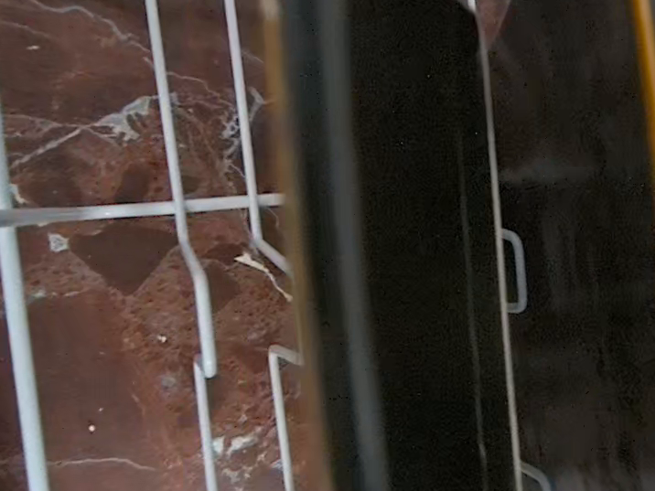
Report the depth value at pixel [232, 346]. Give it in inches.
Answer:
10.3 inches
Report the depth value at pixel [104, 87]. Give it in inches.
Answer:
9.9 inches
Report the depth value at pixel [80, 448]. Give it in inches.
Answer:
9.7 inches
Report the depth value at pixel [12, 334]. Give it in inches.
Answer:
9.4 inches
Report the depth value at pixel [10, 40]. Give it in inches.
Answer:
9.6 inches
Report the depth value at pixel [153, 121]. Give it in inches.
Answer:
10.0 inches
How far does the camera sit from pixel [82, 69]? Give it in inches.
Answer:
9.8 inches
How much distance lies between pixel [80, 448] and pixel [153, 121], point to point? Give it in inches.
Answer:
4.4 inches
